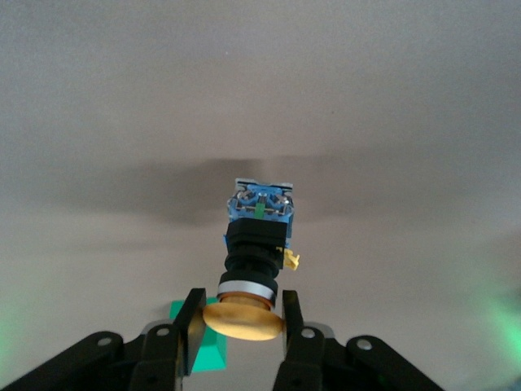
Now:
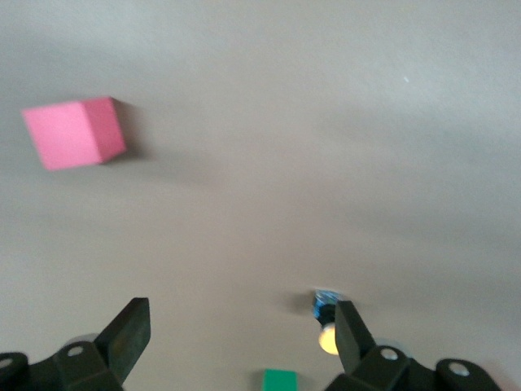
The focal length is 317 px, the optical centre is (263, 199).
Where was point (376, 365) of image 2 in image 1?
on the gripper
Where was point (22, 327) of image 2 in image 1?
out of view
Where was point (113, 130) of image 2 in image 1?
out of view
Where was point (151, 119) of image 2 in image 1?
out of view
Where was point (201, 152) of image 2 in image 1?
out of view
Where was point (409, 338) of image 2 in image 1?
[388, 212]
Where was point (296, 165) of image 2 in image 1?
out of view
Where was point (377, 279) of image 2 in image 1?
[292, 107]
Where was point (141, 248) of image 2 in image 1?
out of view
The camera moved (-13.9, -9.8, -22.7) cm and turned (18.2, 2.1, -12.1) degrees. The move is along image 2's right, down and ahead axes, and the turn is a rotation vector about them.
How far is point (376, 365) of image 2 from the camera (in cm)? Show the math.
Same point in image 1: it moves with the camera, so can't triangulate
Estimated depth ≈ 9.9 cm
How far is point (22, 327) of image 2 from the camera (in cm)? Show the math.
Same point in image 1: out of view, so can't triangulate
Estimated depth ≈ 46.8 cm
